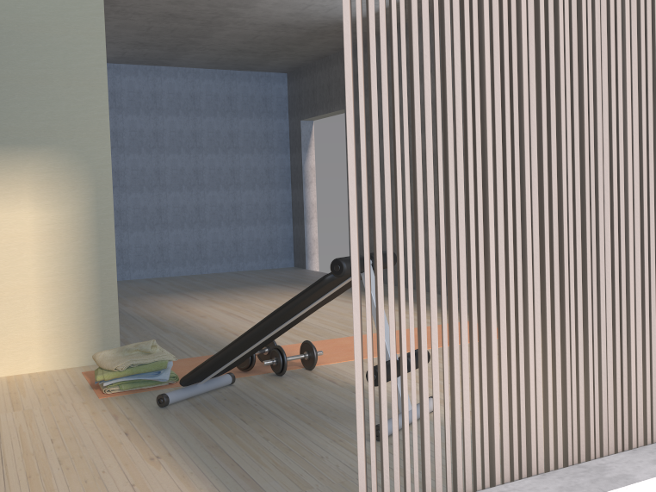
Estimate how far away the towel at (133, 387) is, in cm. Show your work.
Endpoints: (102, 392), (172, 381)
Actual span ≈ 39.0 cm
Span in pixels = √((172 - 102)² + (392 - 381)²) = 71 px
Focal length ≈ 760 px
Depth = focal length × actual span / span in pixels = 760 × 39.0 / 71 = 417.5 cm
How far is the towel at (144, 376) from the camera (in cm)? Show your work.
Endpoints: (103, 385), (172, 364)
Actual span ≈ 40.0 cm
Span in pixels = √((172 - 103)² + (385 - 364)²) = 72 px
Depth = focal length × actual span / span in pixels = 760 × 40.0 / 72 = 422.2 cm
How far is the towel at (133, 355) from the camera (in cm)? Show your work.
Endpoints: (96, 364), (165, 349)
Actual span ≈ 39.3 cm
Span in pixels = √((165 - 96)² + (364 - 349)²) = 71 px
Depth = focal length × actual span / span in pixels = 760 × 39.3 / 71 = 420.7 cm
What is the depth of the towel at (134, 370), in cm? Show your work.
Endpoints: (95, 375), (170, 365)
Actual span ≈ 41.4 cm
Span in pixels = √((170 - 95)² + (375 - 365)²) = 76 px
Depth = focal length × actual span / span in pixels = 760 × 41.4 / 76 = 414.0 cm
